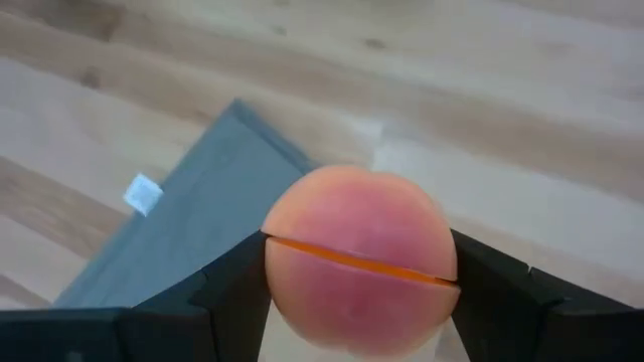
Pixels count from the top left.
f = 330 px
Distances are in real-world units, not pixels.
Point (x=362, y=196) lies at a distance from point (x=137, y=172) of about 0.245 meters.
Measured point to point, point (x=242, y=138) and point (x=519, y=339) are 0.209 meters apart.
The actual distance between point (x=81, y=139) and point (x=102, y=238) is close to 0.092 meters.
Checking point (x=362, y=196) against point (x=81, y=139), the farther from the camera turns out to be point (x=81, y=139).
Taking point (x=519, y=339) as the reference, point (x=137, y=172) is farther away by 0.203 meters.
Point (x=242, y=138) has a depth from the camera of 0.238 meters.
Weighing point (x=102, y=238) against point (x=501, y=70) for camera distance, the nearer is point (x=501, y=70).
